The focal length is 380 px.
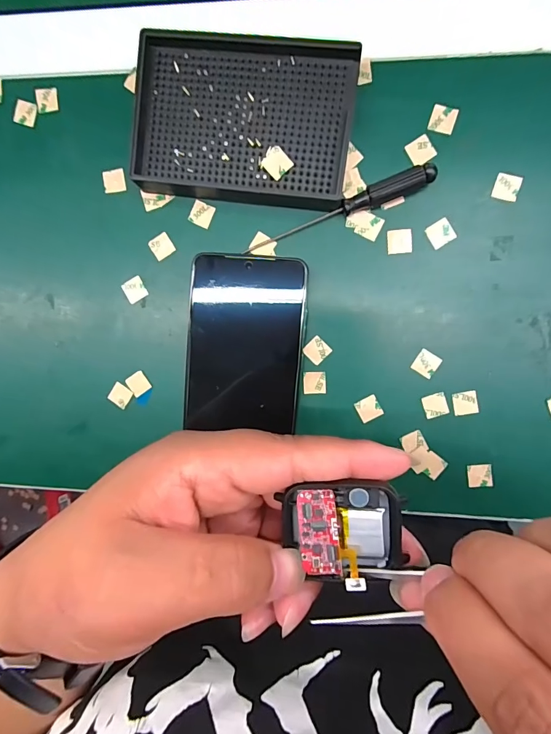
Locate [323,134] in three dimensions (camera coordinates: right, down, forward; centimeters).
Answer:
(3.0, -14.7, 24.2)

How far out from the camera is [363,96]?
9.81 inches

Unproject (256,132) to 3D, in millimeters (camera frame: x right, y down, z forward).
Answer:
(-12, -150, 245)

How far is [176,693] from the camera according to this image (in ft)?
0.562

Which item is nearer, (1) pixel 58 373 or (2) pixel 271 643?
(2) pixel 271 643

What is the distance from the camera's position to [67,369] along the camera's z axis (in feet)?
0.946

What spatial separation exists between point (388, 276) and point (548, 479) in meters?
0.175

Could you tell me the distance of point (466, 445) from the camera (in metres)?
0.262

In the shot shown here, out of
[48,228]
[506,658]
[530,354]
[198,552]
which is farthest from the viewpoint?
[48,228]

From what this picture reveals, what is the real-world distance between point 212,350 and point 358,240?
0.123 meters

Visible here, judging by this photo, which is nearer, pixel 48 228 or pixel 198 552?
pixel 198 552

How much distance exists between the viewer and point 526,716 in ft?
0.275

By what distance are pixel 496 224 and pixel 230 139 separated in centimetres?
18.0

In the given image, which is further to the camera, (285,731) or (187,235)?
(187,235)

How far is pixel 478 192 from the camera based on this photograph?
0.247 m

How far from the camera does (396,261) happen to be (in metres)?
0.257

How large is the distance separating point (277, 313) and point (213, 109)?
13.6 cm

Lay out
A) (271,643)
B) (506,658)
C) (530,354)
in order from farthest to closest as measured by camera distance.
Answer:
1. (530,354)
2. (271,643)
3. (506,658)

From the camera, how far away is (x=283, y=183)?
24.7 cm

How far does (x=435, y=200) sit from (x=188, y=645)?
29.7 centimetres

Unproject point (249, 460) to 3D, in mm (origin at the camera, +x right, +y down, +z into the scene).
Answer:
(-9, 33, 136)

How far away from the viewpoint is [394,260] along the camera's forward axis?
0.842 feet

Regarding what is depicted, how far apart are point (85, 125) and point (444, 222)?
25.6cm
